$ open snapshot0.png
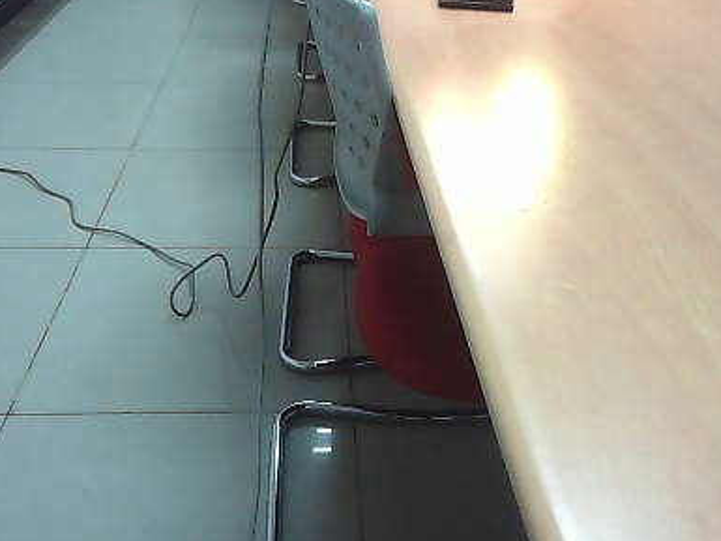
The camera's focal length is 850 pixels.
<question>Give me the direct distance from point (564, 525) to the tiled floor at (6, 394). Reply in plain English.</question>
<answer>Close to 142.0 cm.</answer>
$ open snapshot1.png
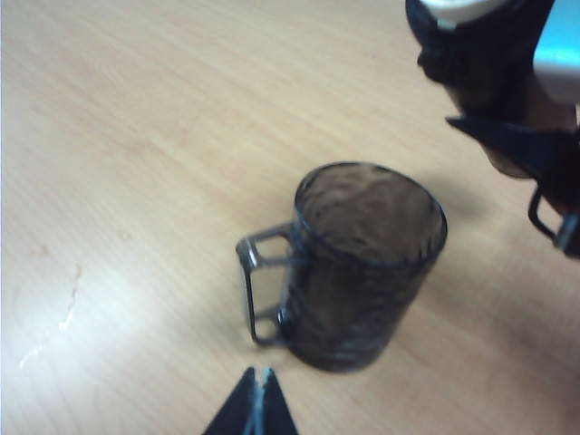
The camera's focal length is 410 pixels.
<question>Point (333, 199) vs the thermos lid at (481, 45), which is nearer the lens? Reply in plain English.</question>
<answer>I'd say the thermos lid at (481, 45).</answer>
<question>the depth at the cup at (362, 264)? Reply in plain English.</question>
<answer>17.6 cm or so.</answer>
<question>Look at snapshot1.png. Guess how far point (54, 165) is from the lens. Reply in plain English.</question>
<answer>33.5 cm from the camera.</answer>
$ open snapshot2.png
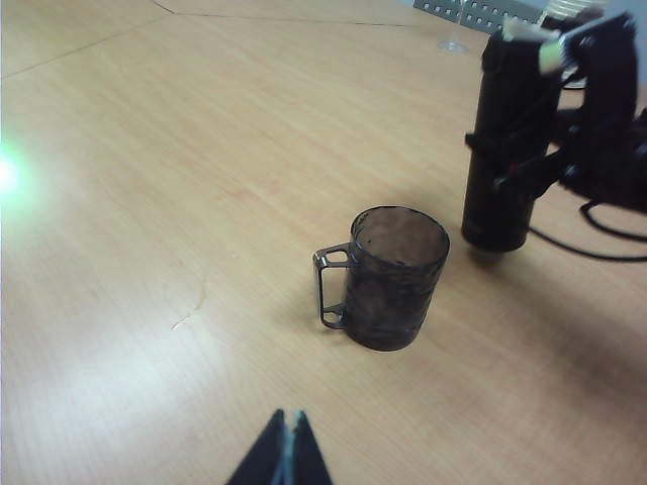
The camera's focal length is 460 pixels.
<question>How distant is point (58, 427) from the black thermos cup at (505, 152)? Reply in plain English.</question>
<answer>About 38.4 cm, straight-line.</answer>
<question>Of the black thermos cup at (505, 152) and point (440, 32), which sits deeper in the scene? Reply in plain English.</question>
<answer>Point (440, 32) is more distant.</answer>
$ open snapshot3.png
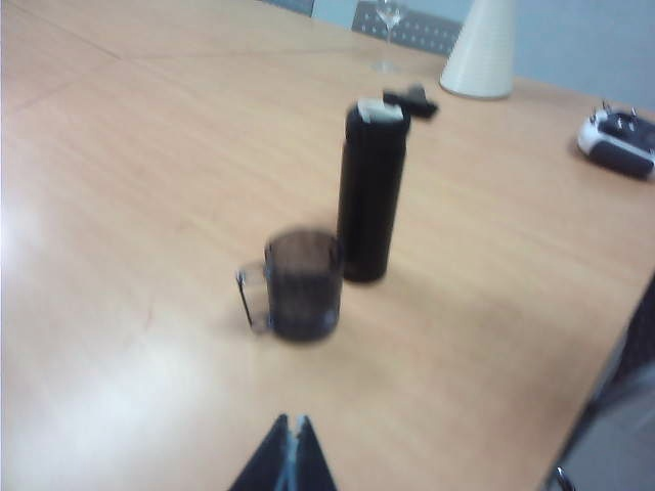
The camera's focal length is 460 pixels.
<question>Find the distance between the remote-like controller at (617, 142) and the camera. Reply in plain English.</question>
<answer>It's roughly 78.2 cm from the lens.</answer>
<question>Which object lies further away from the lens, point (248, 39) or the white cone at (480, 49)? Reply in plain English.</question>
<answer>It would be point (248, 39).</answer>
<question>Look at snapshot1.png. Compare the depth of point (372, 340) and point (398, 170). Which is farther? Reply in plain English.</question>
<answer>Probably point (398, 170).</answer>
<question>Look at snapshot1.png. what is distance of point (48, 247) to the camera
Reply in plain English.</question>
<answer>27.5 cm, roughly.</answer>
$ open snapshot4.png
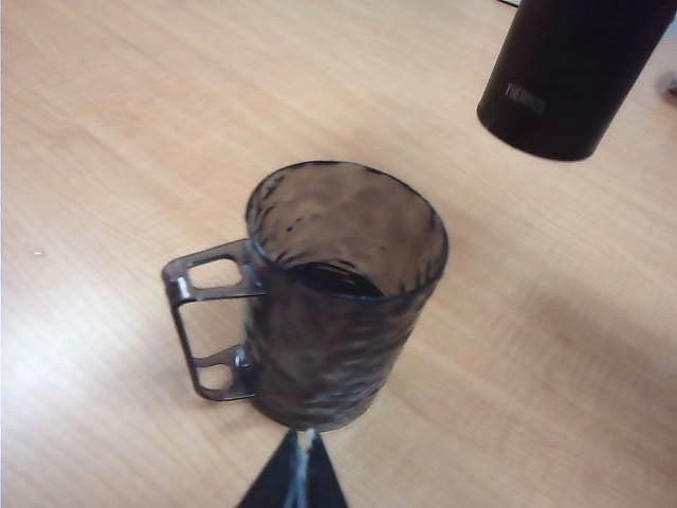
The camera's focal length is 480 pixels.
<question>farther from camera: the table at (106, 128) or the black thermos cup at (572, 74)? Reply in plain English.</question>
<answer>I'd go with the table.</answer>
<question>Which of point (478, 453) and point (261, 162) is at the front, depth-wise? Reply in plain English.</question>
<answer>Point (478, 453).</answer>
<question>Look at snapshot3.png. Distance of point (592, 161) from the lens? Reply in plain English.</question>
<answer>82.3 cm.</answer>
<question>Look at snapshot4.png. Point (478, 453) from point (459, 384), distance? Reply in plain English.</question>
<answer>It's about 3.6 cm.</answer>
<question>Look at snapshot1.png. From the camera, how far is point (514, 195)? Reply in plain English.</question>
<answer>That's 40.0 cm.</answer>
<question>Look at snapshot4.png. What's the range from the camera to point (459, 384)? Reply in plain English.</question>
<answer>Close to 25.1 cm.</answer>
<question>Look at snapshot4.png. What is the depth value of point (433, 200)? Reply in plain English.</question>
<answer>Somewhere near 36.4 cm.</answer>
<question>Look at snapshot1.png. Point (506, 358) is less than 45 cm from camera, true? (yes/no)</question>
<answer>Yes</answer>
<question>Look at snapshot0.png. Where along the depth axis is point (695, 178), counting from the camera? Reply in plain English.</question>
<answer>I'd estimate 53.0 cm.</answer>
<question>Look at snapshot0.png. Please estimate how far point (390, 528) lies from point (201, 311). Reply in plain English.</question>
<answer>About 68.3 cm apart.</answer>
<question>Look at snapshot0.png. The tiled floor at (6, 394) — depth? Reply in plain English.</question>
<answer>Its depth is about 151.1 cm.</answer>
